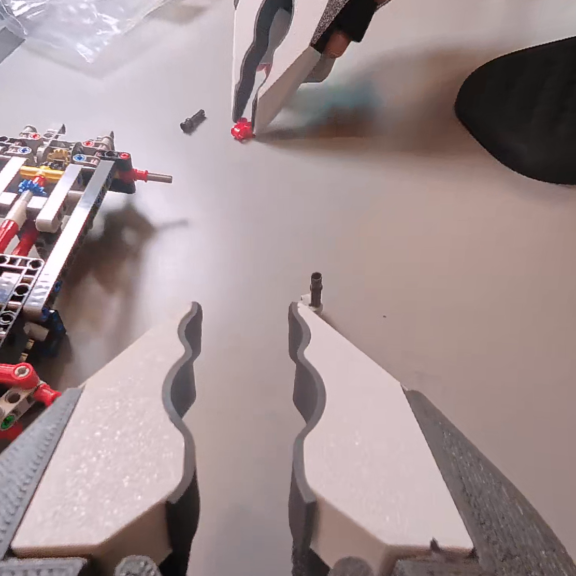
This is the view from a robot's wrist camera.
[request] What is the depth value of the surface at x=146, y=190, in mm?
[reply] 291mm.
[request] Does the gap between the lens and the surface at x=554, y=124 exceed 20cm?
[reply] Yep.
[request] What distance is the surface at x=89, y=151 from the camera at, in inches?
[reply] 10.2in.
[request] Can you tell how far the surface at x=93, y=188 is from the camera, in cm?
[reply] 22.8cm.
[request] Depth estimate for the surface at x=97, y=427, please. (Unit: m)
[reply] 0.077m.
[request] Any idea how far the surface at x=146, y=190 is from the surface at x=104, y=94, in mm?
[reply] 146mm.
